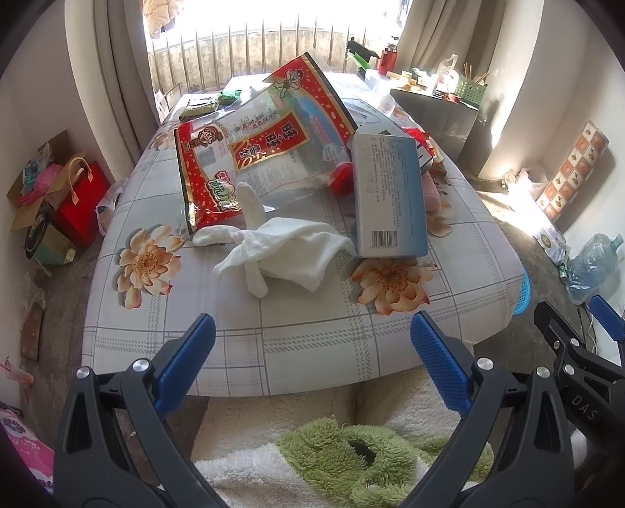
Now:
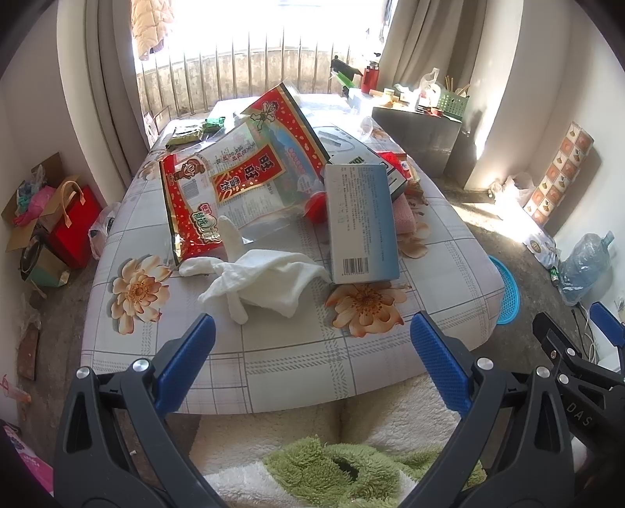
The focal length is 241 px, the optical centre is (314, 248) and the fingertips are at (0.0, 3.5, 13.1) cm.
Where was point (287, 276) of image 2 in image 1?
[312, 246]
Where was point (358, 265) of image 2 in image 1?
[387, 238]
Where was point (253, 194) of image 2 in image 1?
[274, 162]
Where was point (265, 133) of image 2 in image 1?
[288, 101]
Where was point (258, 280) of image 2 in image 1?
[281, 250]
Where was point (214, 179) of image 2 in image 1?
[232, 146]
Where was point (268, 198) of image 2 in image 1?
[290, 166]
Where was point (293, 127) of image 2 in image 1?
[319, 96]
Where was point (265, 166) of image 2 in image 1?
[288, 134]
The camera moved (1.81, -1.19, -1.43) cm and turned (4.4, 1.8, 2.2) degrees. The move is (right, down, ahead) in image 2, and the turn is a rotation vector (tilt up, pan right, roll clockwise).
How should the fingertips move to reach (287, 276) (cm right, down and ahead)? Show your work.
In image 1: (312, 246)
Lens distortion: small
Corrected for the turn = (312, 246) rotated by (-4.4, -1.8, -2.2) degrees = (305, 265)
Shift in x = 305 - 287 = 18 px
Pixels from centre = 305 - 314 = -9 px
Depth = (focal length * move right - pixels from centre * move ahead) / shift = (241 * 1.81 - (-9) * (-1.43)) / 18 = (436.21 - 12.87) / 18 = 423.34 / 18 = 23.5 cm
Right of the camera = (x - centre x) * depth / focal length = (287 - 314) * 23.5 / 241 = -2.6 cm
Down from the camera = (y - centre y) * depth / focal length = (276 - 248) * 23.5 / 241 = 2.7 cm
From the fingertips = (right, down, depth) - fingertips = (-2.6, 2.7, 23.5) - (0.0, 3.5, 13.1) = (-2.6, -0.8, 10.4) cm
Between the fingers? no
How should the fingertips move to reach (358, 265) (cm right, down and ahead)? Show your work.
In image 1: (387, 238)
Lens distortion: too large to triangulate
Estimated depth: about 24.1 cm
Right of the camera = (x - centre x) * depth / focal length = (358 - 314) * 24.1 / 241 = 4.4 cm
Down from the camera = (y - centre y) * depth / focal length = (265 - 248) * 24.1 / 241 = 1.7 cm
From the fingertips = (right, down, depth) - fingertips = (4.4, 1.7, 24.1) - (0.0, 3.5, 13.1) = (4.4, -1.8, 11.0) cm
Between the fingers? no
